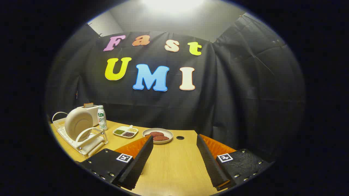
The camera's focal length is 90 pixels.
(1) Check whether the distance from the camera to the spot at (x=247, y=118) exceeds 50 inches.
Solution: nope
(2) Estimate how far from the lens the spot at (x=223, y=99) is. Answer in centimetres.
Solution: 80.7 centimetres from the camera.
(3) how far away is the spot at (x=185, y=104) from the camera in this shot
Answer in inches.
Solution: I'd say 35.4 inches.
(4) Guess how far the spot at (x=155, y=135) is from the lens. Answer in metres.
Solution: 0.496 metres from the camera.
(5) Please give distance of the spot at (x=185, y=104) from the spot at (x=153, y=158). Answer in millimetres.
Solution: The distance is about 676 millimetres.
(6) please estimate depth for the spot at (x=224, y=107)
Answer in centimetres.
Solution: The depth is 78.3 centimetres.
